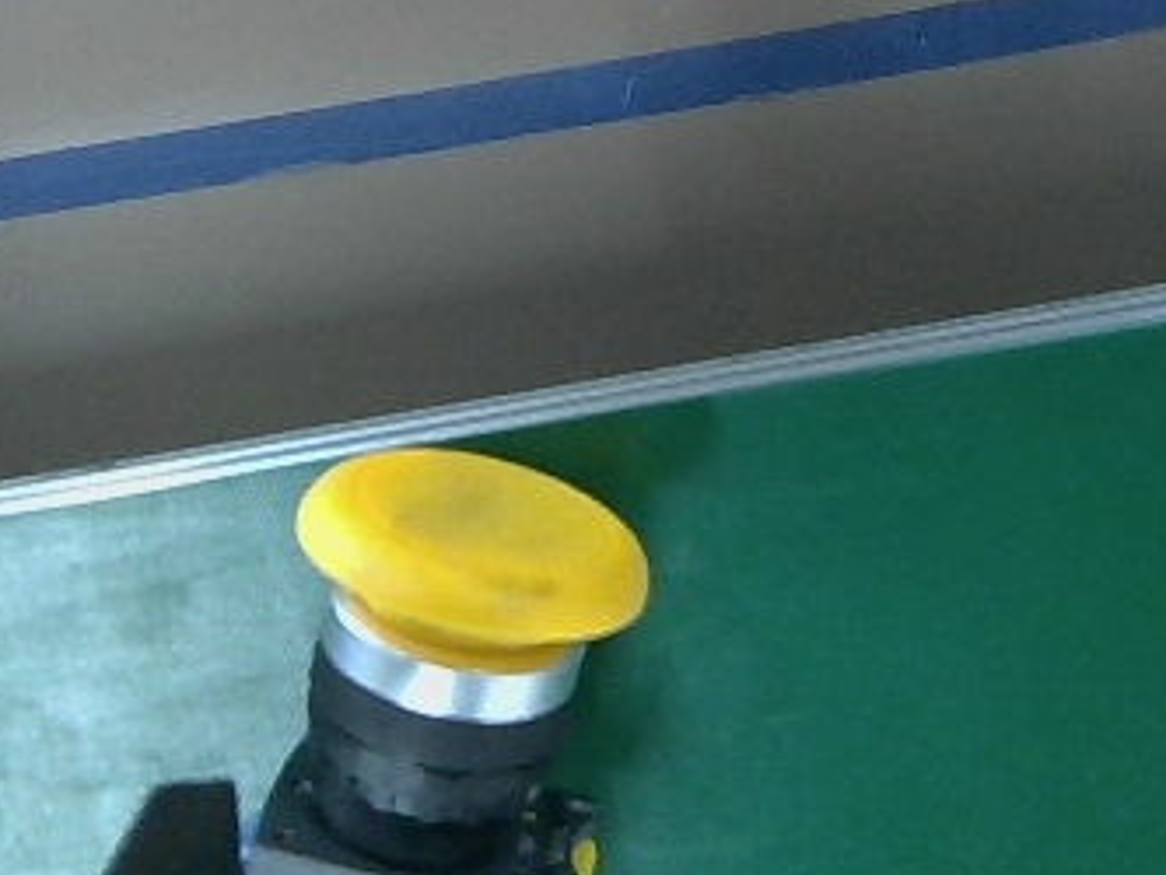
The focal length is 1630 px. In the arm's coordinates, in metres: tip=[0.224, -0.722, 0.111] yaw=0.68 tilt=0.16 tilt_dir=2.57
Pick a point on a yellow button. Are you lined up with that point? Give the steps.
Yellow button: at (477, 561)
Going straight down, the gripper lands at: (713, 696)
Gap right in the picture ≈ -0.028 m
Gap up in the picture ≈ 0.018 m
Picture right, in the arm's axes = (cos(yaw), sin(yaw)) = (cos(0.68), sin(0.68)) = (0.778, 0.629)
Picture up, in the arm's axes = (-sin(yaw), cos(yaw)) = (-0.629, 0.778)
Move = gap right × picture right + gap up × picture up = -0.028 × (0.778, 0.629) + 0.018 × (-0.629, 0.778) = (-0.033, -0.004) m
Target = tip + move = (0.224, -0.722) + (-0.033, -0.004) = (0.191, -0.726) m
Length of the move = √((-0.033)² + (-0.004)²) = 0.033 m
Lined up (within 0.02 m)? 0.033 ≥ 0.02, so no
